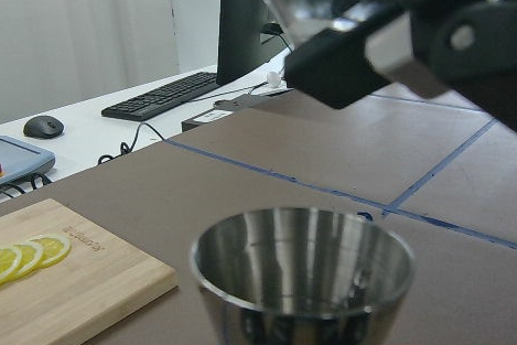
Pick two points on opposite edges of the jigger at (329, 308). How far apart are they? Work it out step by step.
Actual size ≈ 7.0 cm
Opposite edges: (206, 308), (399, 308)
Apparent size = 399 - 206 = 193 px
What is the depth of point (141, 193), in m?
0.649
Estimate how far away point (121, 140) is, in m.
1.145
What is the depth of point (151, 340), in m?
0.401
